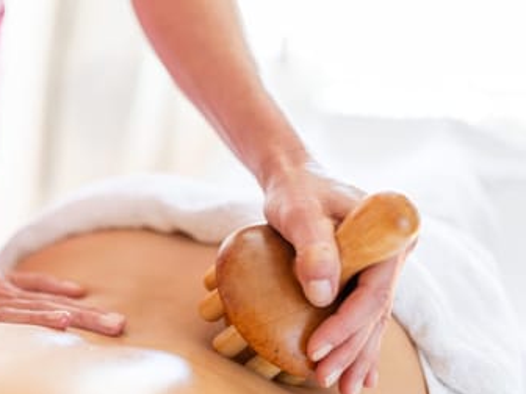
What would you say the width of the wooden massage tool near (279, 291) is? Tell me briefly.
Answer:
Around 9.1cm across.
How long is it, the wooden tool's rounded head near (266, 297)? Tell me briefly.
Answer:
Somewhere around 9.3cm.
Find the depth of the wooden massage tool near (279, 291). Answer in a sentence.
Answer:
I'd estimate 100.1cm.
